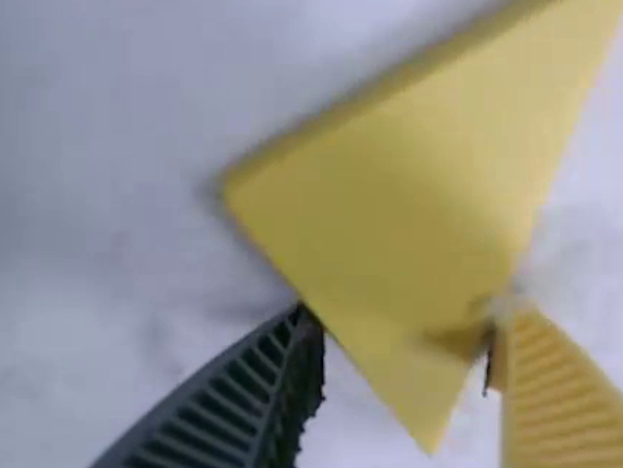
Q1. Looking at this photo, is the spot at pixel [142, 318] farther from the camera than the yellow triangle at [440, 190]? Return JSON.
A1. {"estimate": true}

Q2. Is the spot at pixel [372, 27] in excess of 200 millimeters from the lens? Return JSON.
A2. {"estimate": false}

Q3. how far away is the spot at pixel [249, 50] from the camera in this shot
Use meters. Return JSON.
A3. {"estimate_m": 0.107}

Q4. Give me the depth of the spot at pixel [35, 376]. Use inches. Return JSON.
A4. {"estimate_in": 5.7}

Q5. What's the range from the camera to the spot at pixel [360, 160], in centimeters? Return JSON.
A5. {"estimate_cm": 11.1}

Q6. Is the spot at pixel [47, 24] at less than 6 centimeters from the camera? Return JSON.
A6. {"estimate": false}

